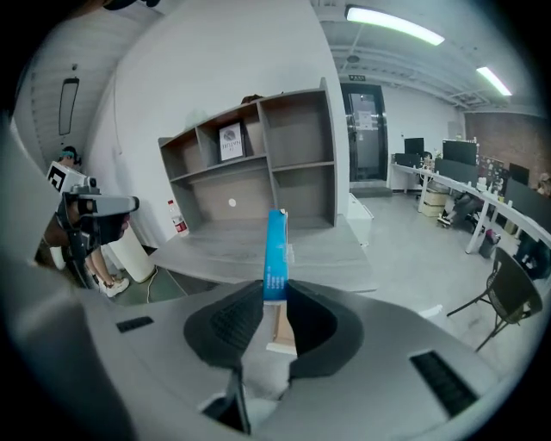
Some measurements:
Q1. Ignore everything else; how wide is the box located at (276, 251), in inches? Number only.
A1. 0.8

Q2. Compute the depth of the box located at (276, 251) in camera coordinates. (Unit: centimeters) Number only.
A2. 12.1

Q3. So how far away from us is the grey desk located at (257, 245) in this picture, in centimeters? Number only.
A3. 52.1

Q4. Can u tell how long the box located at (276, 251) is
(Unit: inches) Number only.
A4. 3.5

